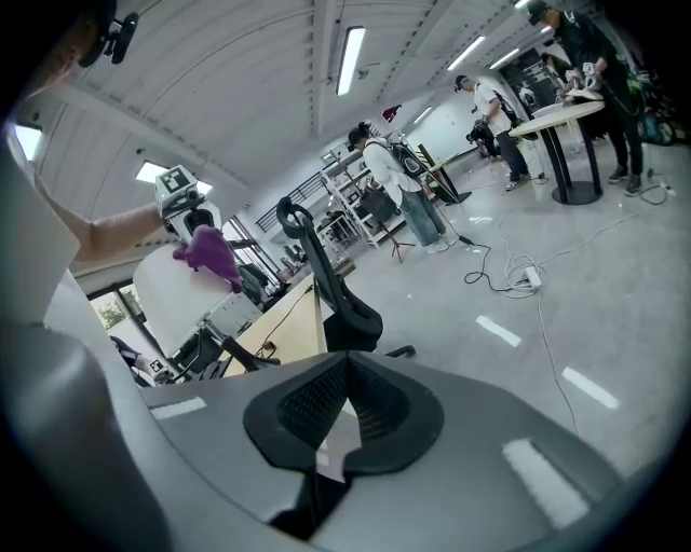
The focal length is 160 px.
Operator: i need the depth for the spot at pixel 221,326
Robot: 213.2 centimetres
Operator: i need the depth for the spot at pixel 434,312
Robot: 111.2 centimetres
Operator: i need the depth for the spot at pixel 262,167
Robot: 286.8 centimetres
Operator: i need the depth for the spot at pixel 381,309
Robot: 157.2 centimetres
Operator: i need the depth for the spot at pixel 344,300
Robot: 67.0 centimetres
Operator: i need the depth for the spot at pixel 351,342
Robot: 68.7 centimetres
